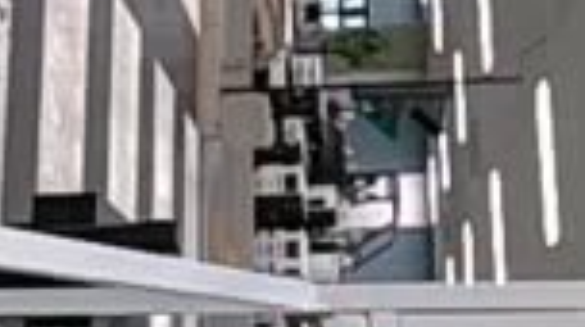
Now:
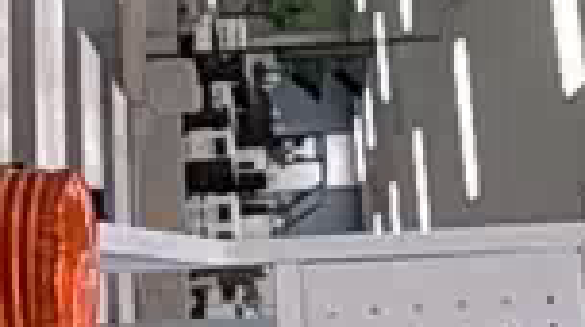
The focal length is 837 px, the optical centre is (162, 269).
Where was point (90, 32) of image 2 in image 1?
[166, 64]
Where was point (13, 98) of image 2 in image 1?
[87, 127]
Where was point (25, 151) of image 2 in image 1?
[96, 181]
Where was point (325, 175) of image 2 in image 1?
[397, 214]
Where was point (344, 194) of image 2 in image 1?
[416, 234]
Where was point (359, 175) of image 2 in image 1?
[432, 216]
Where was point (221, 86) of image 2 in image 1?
[294, 122]
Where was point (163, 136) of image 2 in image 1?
[234, 170]
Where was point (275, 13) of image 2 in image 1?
[351, 51]
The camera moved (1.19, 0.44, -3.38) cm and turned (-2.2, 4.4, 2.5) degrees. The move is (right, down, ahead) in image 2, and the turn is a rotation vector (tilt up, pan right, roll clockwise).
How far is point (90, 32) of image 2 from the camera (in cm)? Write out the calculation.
Same point in image 1: (166, 64)
Lens distortion: small
With the camera's turn undone = (166, 64) rotated by (2.2, -4.4, -2.5) degrees = (92, 30)
Disparity in x = 92 − 90 = 2 px, too small to triangulate
Depth ≈ 557.1 cm
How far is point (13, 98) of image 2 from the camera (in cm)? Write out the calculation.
Same point in image 1: (87, 127)
Lens distortion: small
With the camera's turn undone = (87, 127) rotated by (2.2, -4.4, -2.5) degrees = (14, 97)
Disparity in x = 14 − 13 = 1 px, too small to triangulate
Depth ≈ 392.7 cm
